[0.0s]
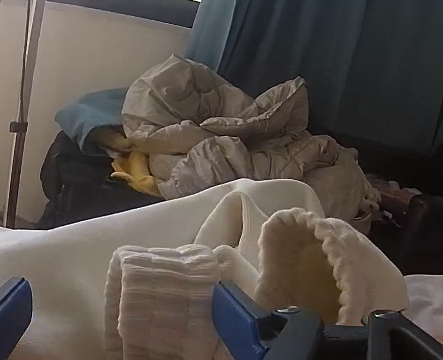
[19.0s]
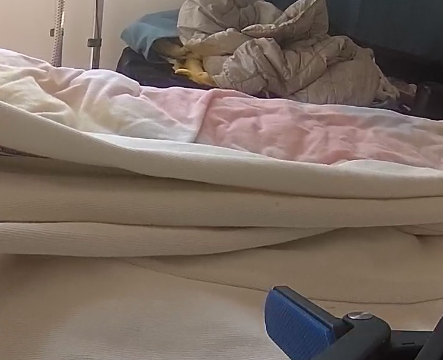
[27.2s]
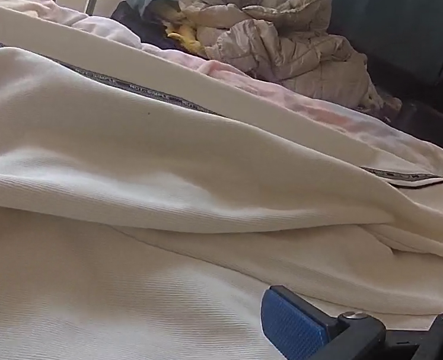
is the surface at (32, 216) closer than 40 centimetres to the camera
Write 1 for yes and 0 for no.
1
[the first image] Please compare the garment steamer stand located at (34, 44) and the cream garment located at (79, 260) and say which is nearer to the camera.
the cream garment
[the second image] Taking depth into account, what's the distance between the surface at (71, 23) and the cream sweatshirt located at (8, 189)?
139.6 centimetres
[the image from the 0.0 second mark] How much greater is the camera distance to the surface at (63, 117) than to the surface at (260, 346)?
107.5 centimetres
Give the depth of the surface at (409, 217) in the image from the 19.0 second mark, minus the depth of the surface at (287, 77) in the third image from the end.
-113.0 centimetres
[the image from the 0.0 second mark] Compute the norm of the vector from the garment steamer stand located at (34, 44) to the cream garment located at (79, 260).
93.3 centimetres
